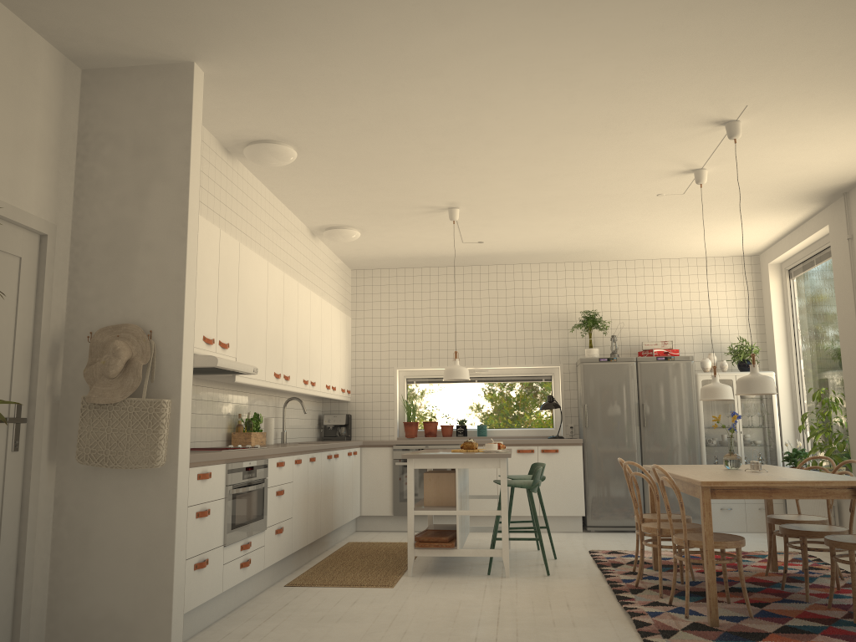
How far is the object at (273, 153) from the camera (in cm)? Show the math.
Opposite edges: (243, 149), (296, 157)
Real size ≈ 35.8 cm
Apparent size = √((296 − 243)² + (157 − 149)²) = 54 px
Focal length ≈ 740 px
Distance = focal length × real size / apparent size = 740 × 35.8 / 54 = 490.6 cm
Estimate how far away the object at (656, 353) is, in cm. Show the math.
Opposite edges: (637, 353), (679, 353)
Real size ≈ 44.0 cm
Apparent size = 679 − 637 = 42 px
Distance = focal length × real size / apparent size = 740 × 44.0 / 42 = 775.2 cm
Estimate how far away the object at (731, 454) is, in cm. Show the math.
Opposite edges: (731, 411), (732, 468)
Real size ≈ 38.5 cm
Apparent size = √((732 − 731)² + (468 − 411)²) = 57 px
Distance = focal length × real size / apparent size = 740 × 38.5 / 57 = 499.8 cm
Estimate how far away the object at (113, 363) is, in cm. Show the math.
Opposite edges: (117, 324), (117, 402)
Real size ≈ 36.7 cm
Apparent size = 402 − 324 = 78 px
Distance = focal length × real size / apparent size = 740 × 36.7 / 78 = 348.2 cm
